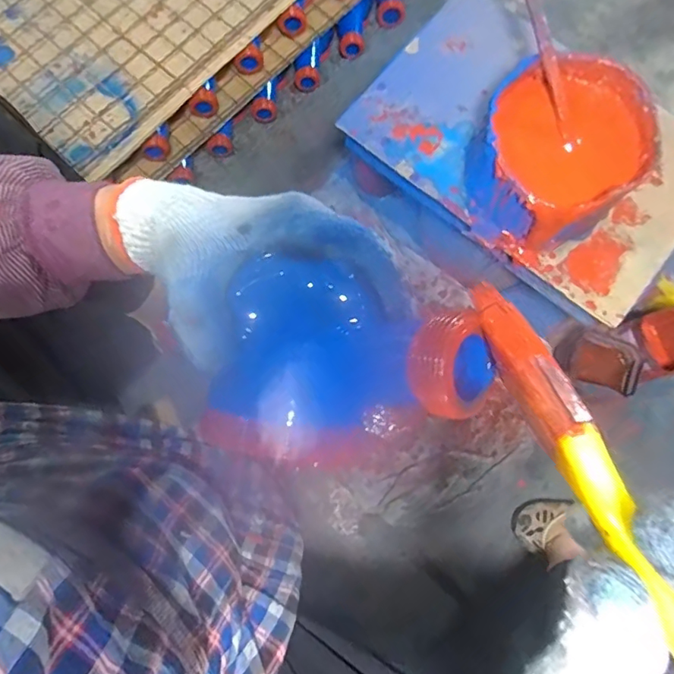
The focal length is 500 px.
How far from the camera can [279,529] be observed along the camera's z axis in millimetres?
475

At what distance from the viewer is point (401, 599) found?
68.7 cm

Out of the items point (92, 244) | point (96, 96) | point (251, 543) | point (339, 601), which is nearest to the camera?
point (92, 244)

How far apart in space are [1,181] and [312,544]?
0.613 metres

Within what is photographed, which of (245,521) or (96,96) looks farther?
(96,96)

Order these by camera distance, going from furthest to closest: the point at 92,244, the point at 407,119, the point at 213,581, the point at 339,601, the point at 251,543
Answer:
the point at 339,601, the point at 407,119, the point at 251,543, the point at 213,581, the point at 92,244

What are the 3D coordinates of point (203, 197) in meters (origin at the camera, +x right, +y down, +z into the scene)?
(-0.070, -0.074, 0.265)

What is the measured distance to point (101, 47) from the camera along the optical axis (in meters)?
0.645

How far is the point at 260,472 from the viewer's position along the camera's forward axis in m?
0.530

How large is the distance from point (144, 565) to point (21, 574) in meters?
0.137

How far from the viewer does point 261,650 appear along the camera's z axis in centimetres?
37.4

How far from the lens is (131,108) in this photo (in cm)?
62.9

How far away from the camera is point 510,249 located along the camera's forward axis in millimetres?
537

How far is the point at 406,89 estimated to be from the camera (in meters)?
0.577

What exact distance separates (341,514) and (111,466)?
0.413 metres

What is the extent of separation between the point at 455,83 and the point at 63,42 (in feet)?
1.645

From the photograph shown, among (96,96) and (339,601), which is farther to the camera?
(339,601)

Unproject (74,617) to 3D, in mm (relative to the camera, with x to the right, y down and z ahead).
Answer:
(-115, 123, 220)

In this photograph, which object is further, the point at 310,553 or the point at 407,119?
the point at 310,553

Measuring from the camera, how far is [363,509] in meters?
0.714

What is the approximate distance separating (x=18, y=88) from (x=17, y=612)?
66.3cm

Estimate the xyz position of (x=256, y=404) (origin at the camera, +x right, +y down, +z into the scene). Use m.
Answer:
(-0.037, 0.031, 0.230)

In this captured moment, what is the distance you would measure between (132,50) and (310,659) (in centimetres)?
70.9
